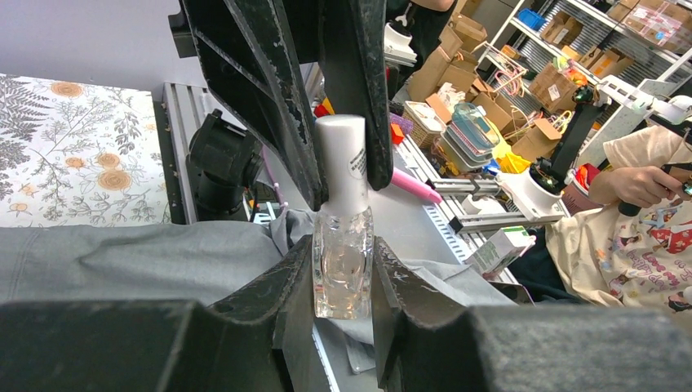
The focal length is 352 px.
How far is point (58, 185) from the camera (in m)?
0.449
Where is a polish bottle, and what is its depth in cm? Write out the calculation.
Position in the image: (343, 265)
Edge pixels: (316, 216), (373, 218)
Size in the image = sqrt((373 - 316)^2 + (218 - 216)^2) = 57 px
Actual size: about 1.9 cm
Distance = focal length * actual size / size in the image = 352 * 1.9 / 57 = 11.7 cm
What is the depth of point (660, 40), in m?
2.828
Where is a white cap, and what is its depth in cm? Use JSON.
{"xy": [341, 163], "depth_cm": 10.6}
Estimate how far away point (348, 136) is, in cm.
10.3
